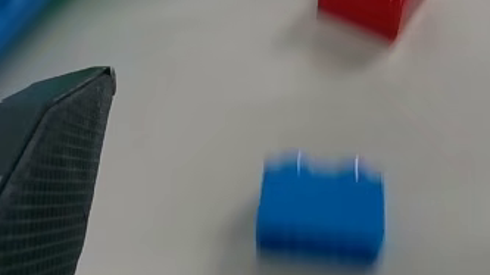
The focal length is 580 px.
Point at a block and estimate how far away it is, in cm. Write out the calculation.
Position in the image: (321, 211)
Endpoints: (260, 202), (383, 214)
Span in pixels = √((383 - 260)² + (214 - 202)²) = 124 px
True span ≈ 3.1 cm
Depth = focal length × true span / span in pixels = 580 × 3.1 / 124 = 14.5 cm
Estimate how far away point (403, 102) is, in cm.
19.3
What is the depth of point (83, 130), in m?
0.09
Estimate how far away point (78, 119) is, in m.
0.09
